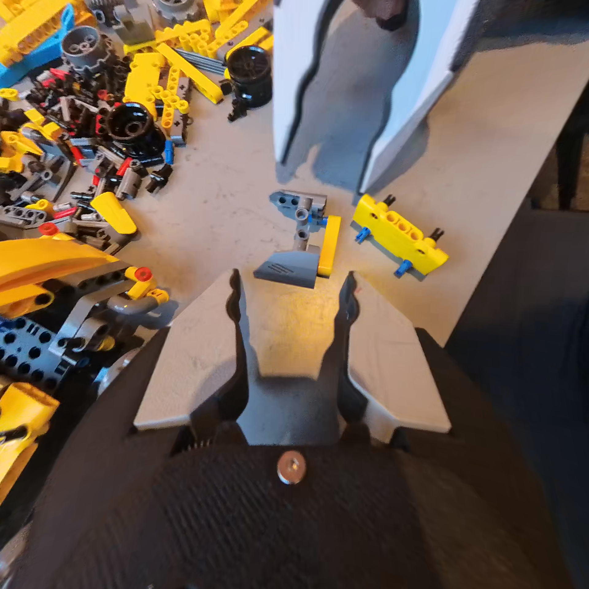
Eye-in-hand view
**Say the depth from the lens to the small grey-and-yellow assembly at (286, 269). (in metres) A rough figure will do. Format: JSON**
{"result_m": 0.14}

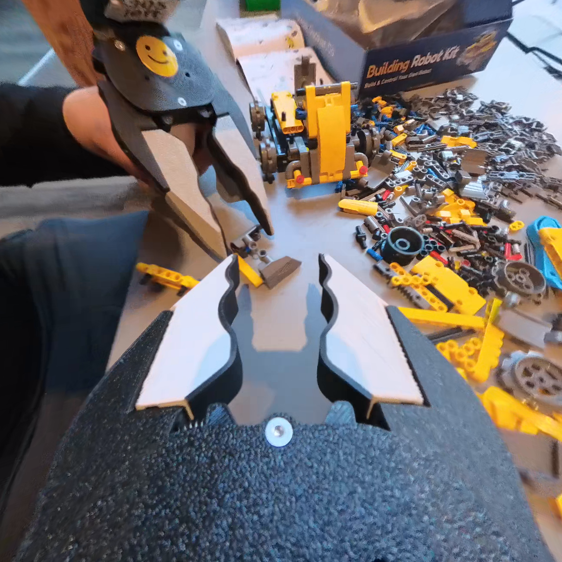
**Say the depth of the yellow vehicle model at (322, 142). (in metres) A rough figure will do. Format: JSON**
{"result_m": 0.21}

